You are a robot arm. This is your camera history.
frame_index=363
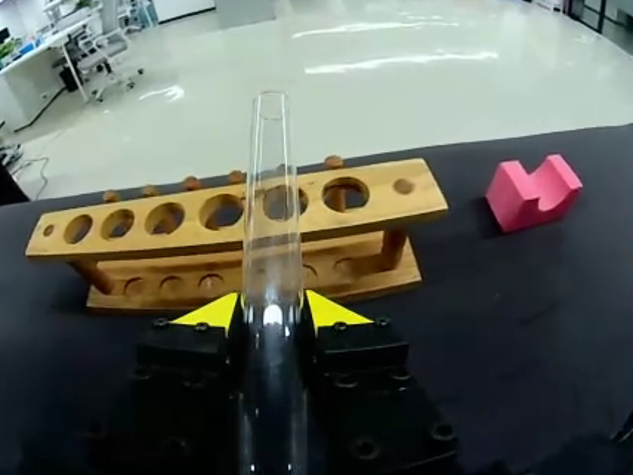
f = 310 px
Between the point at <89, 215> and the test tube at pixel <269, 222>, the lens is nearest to the test tube at pixel <269, 222>.
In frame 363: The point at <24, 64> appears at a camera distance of 1.80 m.
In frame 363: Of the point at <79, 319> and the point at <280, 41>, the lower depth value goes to the point at <79, 319>.
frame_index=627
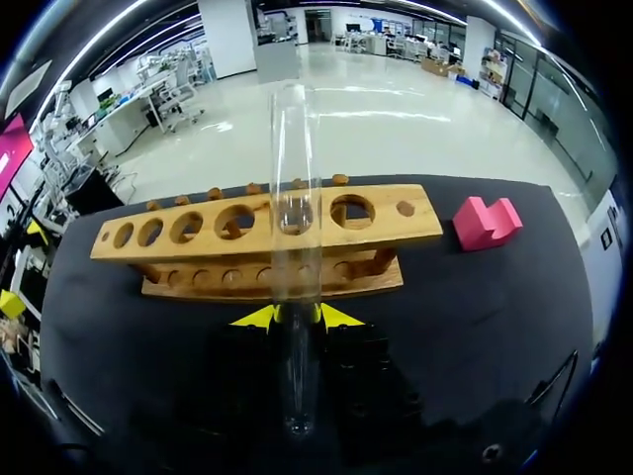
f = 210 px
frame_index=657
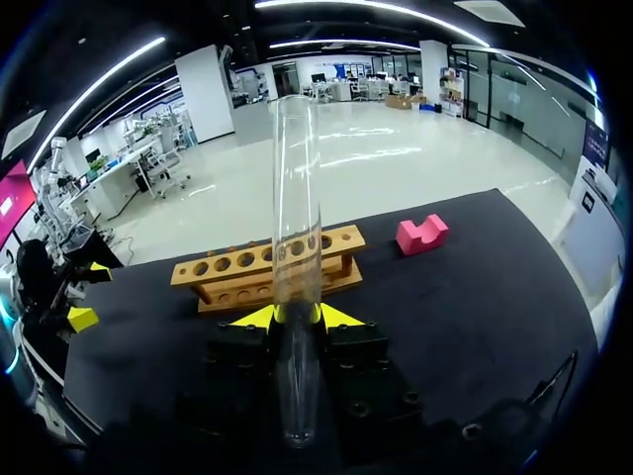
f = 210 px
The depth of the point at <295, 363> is 0.09 m.
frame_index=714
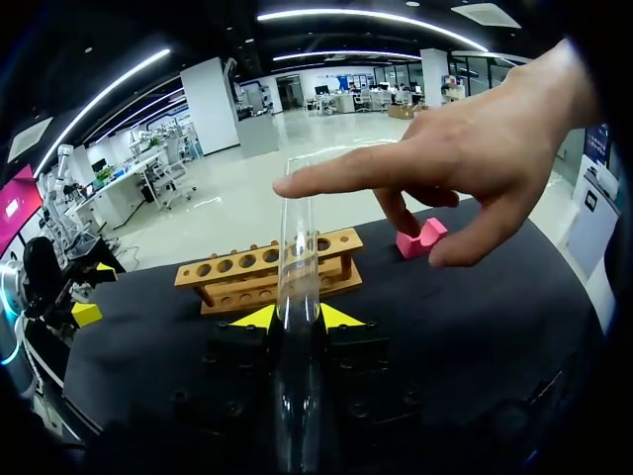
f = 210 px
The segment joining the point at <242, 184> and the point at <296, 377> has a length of 2.83 m.
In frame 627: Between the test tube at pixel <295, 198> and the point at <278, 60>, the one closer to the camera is the test tube at pixel <295, 198>.
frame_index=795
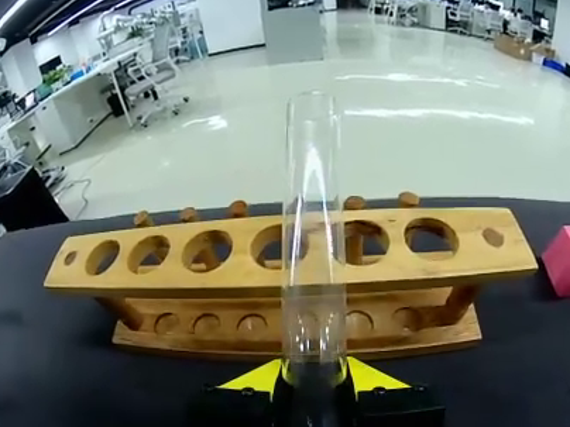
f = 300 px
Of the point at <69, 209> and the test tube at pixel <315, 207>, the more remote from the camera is the point at <69, 209>.
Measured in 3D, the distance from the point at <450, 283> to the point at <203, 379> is 0.15 m.
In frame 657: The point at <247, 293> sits 0.28 m from the camera.
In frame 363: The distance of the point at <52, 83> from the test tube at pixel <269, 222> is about 4.17 m.
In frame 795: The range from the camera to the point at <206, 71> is 3.71 m.
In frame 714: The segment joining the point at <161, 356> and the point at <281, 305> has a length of 0.28 m.
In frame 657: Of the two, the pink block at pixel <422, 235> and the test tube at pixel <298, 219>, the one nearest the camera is the test tube.
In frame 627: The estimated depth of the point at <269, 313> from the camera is 0.10 m.
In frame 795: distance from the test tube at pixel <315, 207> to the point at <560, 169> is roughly 2.42 m
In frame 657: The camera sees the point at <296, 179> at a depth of 0.10 m.
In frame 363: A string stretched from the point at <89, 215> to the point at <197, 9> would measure 5.00 m.
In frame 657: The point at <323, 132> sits 3.43 m from the camera.
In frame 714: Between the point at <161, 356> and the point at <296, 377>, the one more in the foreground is the point at <296, 377>.
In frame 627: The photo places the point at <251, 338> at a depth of 0.07 m.
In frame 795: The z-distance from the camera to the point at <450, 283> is 0.10 m.
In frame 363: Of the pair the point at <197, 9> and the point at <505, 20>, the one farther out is the point at <197, 9>.
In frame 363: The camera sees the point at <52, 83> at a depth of 2.36 m.
